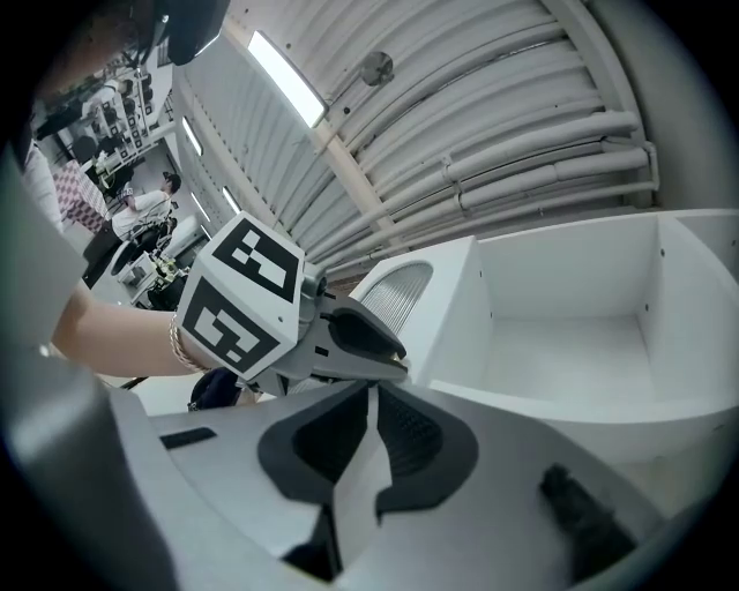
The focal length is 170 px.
Say whether pixel (285,169) sits closer to the lens than pixel (229,363) does. (yes/no)
No.

Which of these is closer to the viewer: pixel (312,315) or pixel (261,336)?
pixel (261,336)

what is distance of pixel (340,263) to the camera
Give it in m. A rough figure will do. Number only.
1.89

how far between pixel (261,336) and pixel (229,363)
Give it in m. A rough figure will do. Number only.
0.05

Can you tell how far pixel (450,249) is from the camera (m)? A rough figure will do. Number only.
0.34

